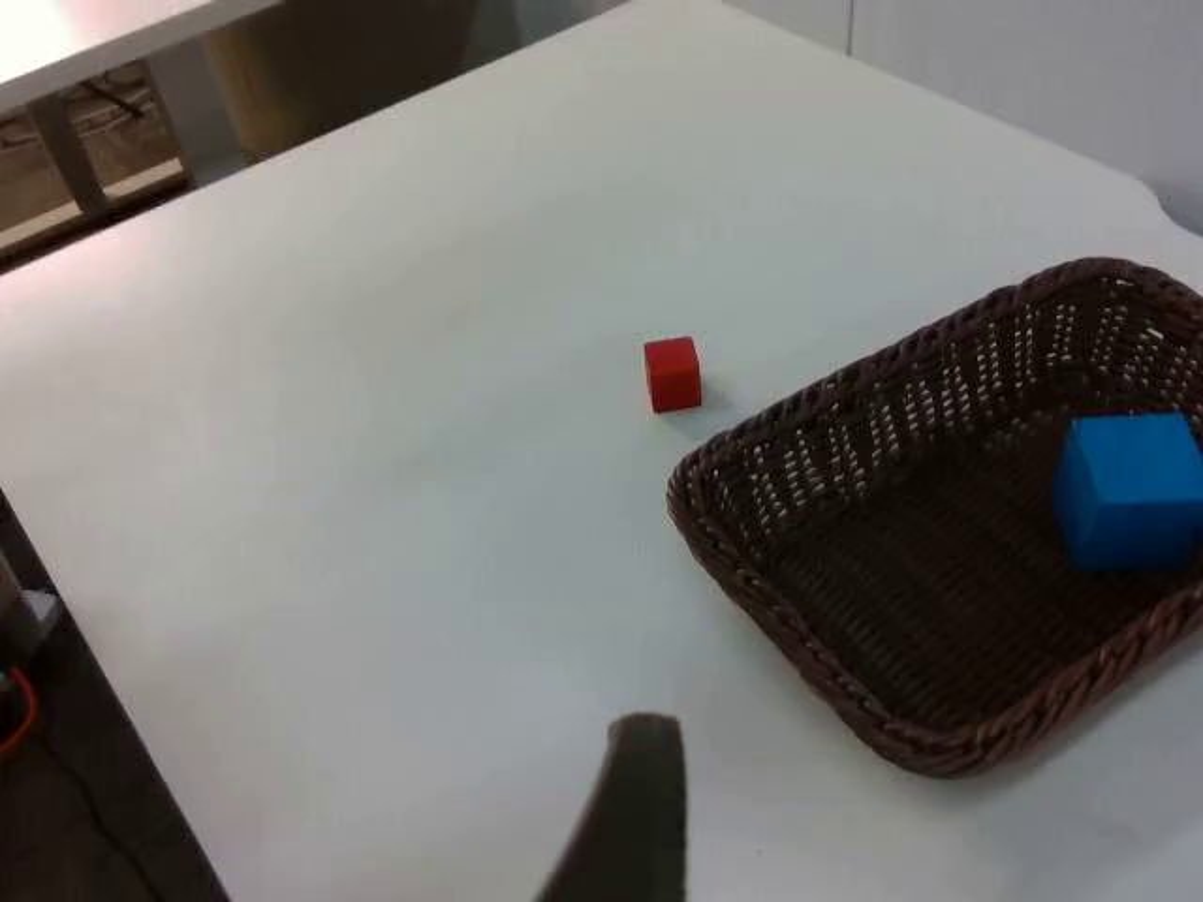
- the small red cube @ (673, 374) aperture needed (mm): 29
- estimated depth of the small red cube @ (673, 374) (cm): 63
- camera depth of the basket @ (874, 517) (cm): 57
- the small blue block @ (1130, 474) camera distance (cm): 50
